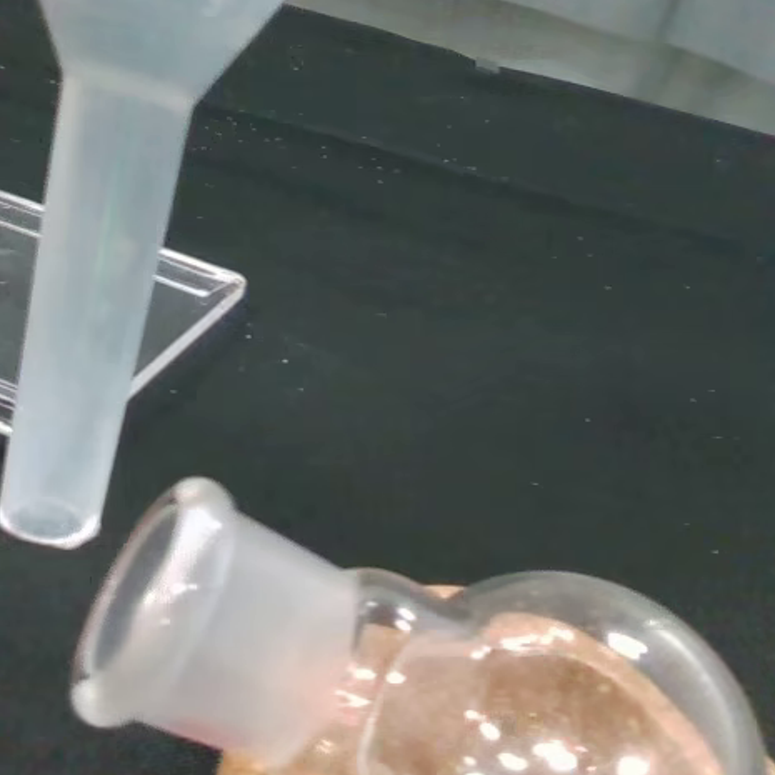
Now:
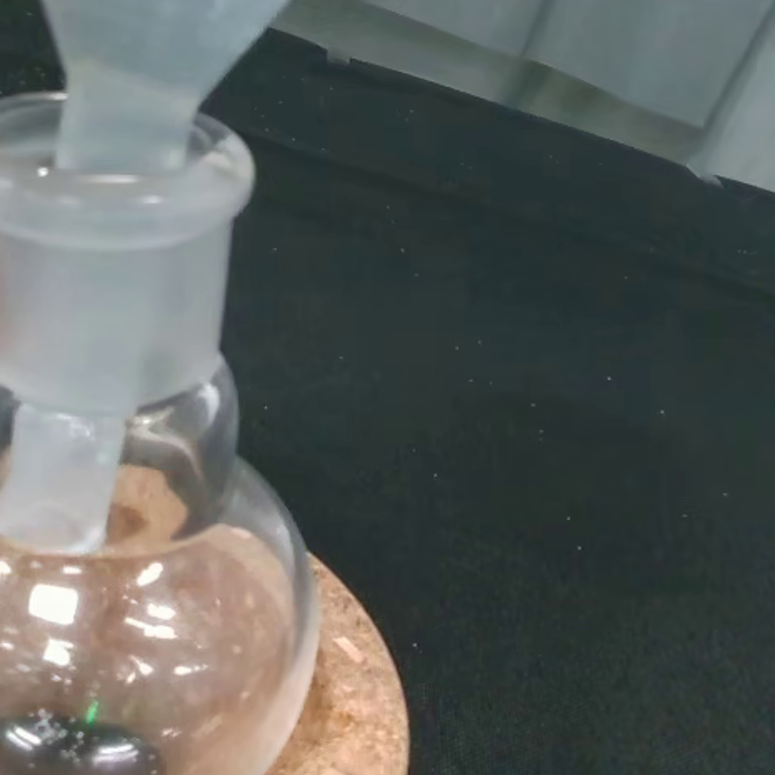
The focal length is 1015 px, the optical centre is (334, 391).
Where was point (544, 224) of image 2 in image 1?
[732, 240]
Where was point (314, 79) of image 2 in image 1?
[469, 94]
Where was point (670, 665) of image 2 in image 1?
out of view
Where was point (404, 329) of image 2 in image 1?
[636, 379]
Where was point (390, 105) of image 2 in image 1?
[548, 116]
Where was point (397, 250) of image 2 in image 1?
[603, 287]
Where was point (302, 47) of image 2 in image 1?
[448, 58]
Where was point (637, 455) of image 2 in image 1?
out of view
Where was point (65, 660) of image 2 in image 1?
out of view
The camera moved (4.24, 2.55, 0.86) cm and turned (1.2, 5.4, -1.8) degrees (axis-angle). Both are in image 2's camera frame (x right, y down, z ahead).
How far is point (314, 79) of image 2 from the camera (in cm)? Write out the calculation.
Match in image 1: (469, 94)
Lens distortion: small
Corrected for the turn = (469, 94) rotated by (-1.2, -5.4, 1.8) degrees = (381, 122)
Shift in x = 381 - 314 = 67 px
Pixels from centre = 381 - 334 = 47 px
Depth = (focal length * move right - pixels from centre * move ahead) / shift = (1015 * 4.24 - 47 * 0.86) / 67 = (4303.6 - 40.42) / 67 = 4263.18 / 67 = 63.6 cm
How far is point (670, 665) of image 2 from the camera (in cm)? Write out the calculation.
Match in image 1: out of view, so can't triangulate
Depth by eye ~ 20.6 cm
